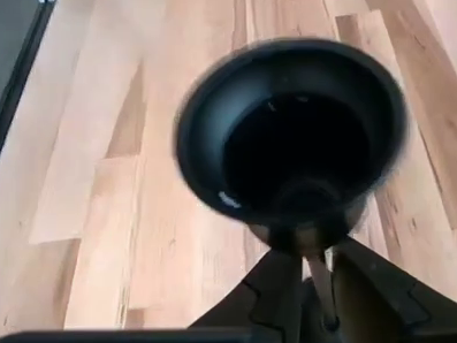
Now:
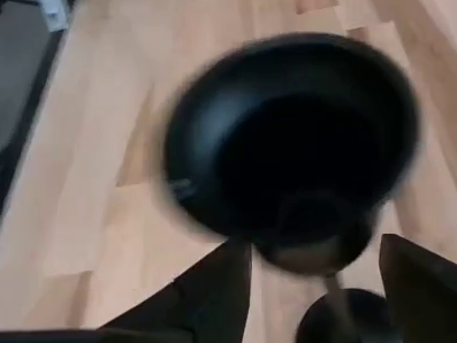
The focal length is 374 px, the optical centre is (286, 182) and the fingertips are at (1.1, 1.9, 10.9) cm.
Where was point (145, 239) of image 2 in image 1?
[133, 210]
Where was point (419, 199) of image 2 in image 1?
[398, 180]
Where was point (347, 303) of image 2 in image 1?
[328, 280]
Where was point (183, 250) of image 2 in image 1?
[171, 220]
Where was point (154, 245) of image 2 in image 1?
[142, 215]
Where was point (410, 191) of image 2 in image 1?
[391, 174]
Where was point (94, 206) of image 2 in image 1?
[82, 178]
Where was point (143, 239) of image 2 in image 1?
[131, 209]
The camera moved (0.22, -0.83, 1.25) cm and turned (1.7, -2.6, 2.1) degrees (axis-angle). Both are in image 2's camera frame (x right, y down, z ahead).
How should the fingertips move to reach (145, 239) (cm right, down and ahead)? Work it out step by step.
Match in image 1: (133, 210)
Lens distortion: small
With the camera's turn undone = (133, 210) rotated by (-1.7, 2.6, -2.1) degrees = (153, 226)
Shift in y = 226 - 239 = -13 px
Pixels from centre = 226 - 182 = 44 px
Depth = (focal length * move down - pixels from centre * move ahead) / shift = (374 * (-0.83) - 44 * 1.25) / (-13) = (-310.42 - 55) / (-13) = -365.42 / (-13) = 28.1 cm
Right of the camera = (x - centre x) * depth / focal length = (145 - 286) * 28.1 / 374 = -10.6 cm
Down from the camera = (y - centre y) * depth / focal length = (239 - 182) * 28.1 / 374 = 4.3 cm
From the fingertips = (right, down, depth) - fingertips = (-10.6, 4.3, 28.1) - (1.1, 1.9, 10.9) = (-11.7, 2.4, 17.2) cm
Is that point where the fingertips would close? no
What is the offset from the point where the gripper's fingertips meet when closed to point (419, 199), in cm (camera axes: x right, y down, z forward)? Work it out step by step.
Match in image 1: (398, 180)
Lens distortion: small
With the camera's turn undone = (398, 180) rotated by (-1.7, 2.6, -2.1) degrees = (417, 187)
Shift in y = 187 - 199 = -12 px
Pixels from centre = 187 - 182 = 5 px
Depth = (focal length * move down - pixels from centre * move ahead) / shift = (374 * (-0.83) - 5 * 1.25) / (-12) = (-310.42 - 6.25) / (-12) = -316.67 / (-12) = 26.4 cm
Right of the camera = (x - centre x) * depth / focal length = (419 - 286) * 26.4 / 374 = 9.4 cm
Down from the camera = (y - centre y) * depth / focal length = (199 - 182) * 26.4 / 374 = 1.2 cm
From the fingertips = (right, down, depth) - fingertips = (9.4, 1.2, 26.4) - (1.1, 1.9, 10.9) = (8.3, -0.7, 15.5) cm
Is that point where the fingertips would close? no
